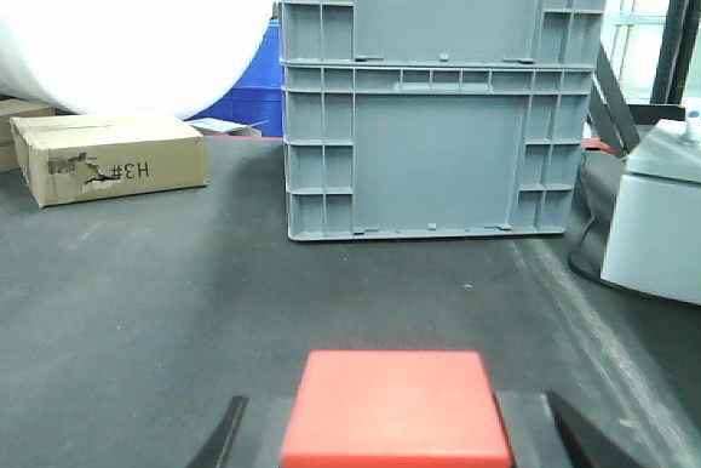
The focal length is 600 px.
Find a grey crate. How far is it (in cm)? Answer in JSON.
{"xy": [430, 121], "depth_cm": 76.4}
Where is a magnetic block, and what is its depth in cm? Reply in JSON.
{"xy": [396, 466], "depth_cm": 8.8}
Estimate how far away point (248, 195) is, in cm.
97.8
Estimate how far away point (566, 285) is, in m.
0.70
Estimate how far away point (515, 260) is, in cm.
77.1
